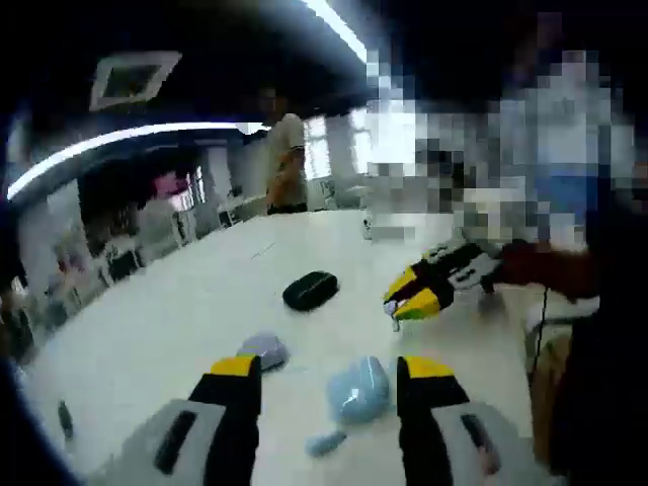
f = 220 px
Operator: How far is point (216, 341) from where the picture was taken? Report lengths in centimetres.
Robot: The camera is 23.2 cm from point (216, 341).
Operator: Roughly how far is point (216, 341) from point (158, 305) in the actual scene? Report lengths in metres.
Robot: Roughly 0.210 m in a straight line.
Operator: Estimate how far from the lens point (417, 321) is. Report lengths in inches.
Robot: Somewhere near 8.9 in.
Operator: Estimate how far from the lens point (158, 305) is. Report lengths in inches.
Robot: It's 12.4 in away.
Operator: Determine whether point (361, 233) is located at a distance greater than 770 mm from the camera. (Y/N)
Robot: N
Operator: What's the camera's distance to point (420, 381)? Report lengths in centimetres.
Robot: Approximately 7.4 cm.
